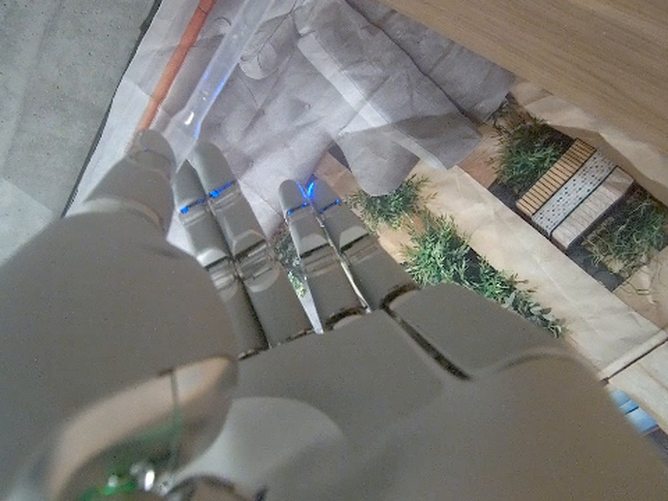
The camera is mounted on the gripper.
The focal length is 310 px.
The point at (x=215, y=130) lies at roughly 66 cm from the camera.
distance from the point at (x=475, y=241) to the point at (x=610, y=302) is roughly 18 cm
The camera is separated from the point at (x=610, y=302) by 49 cm.
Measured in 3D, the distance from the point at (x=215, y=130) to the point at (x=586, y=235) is 67 cm.
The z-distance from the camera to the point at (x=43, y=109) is 66 cm.
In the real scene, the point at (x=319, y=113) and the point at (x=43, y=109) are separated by 67 cm, point to point.
